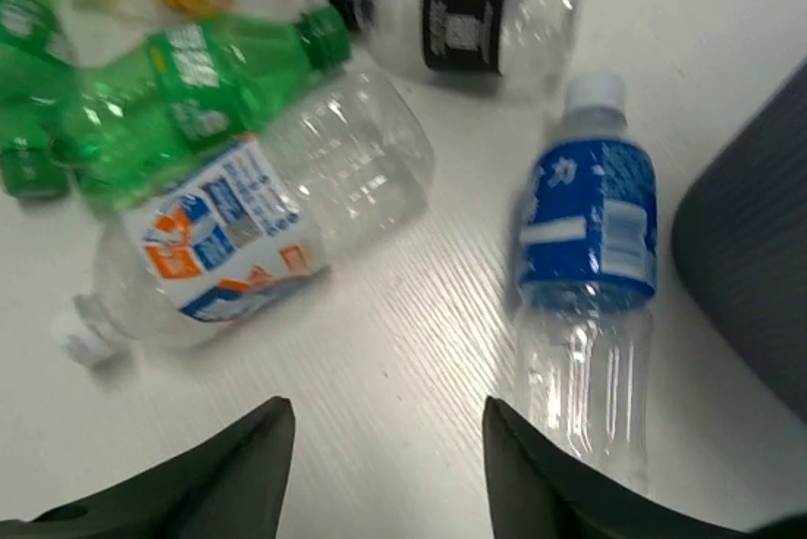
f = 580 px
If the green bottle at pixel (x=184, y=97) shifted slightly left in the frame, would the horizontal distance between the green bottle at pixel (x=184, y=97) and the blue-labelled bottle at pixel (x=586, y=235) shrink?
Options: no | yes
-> no
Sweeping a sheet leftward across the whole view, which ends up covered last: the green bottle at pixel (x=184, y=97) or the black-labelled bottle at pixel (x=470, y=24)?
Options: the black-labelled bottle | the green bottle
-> the green bottle
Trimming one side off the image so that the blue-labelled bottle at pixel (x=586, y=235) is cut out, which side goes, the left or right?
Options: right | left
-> right
